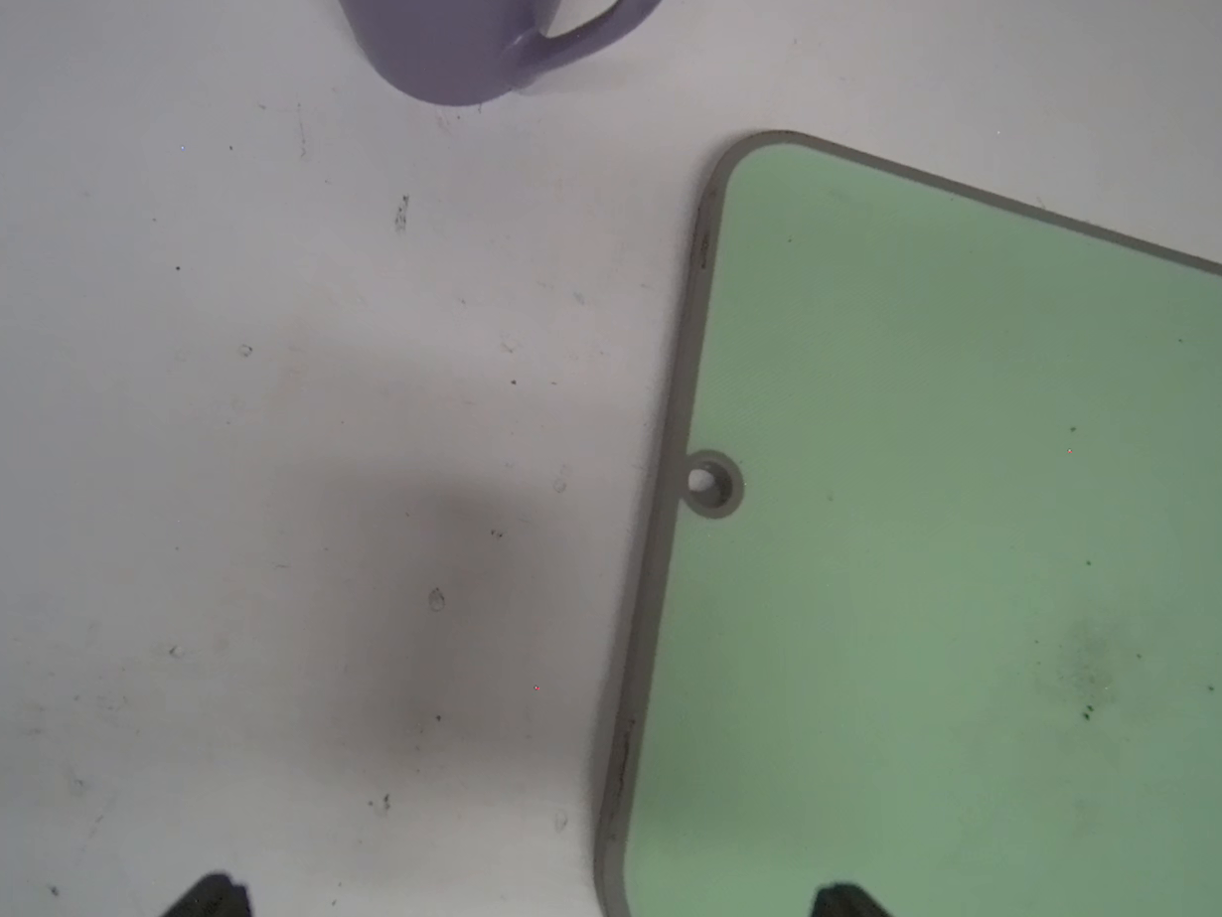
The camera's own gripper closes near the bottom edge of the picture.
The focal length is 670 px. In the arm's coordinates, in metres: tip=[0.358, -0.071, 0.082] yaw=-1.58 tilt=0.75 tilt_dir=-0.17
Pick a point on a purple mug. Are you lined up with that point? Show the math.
Purple mug: at (492, 21)
Where the gripper would land, going straight down: (497, 837)
Offset right in the image ≈ -0.008 m
Offset up in the image ≈ 0.197 m
Image right, in the arm's axes = (cos(yaw), sin(yaw)) = (cos(-1.58), sin(-1.58)) = (-0.009, -1.000)
Image up, in the arm's axes = (-sin(yaw), cos(yaw)) = (1.000, -0.009)
Move = offset right × image right + offset up × image up = -0.008 × (-0.009, -1.000) + 0.197 × (1.000, -0.009) = (0.197, 0.006) m
New position = tip + move = (0.358, -0.071) + (0.197, 0.006) = (0.555, -0.065) m
Distance to move = √(0.197² + 0.006²) = 0.197 m
Lined up (within 0.02 m)? 0.197 ≥ 0.02, so no
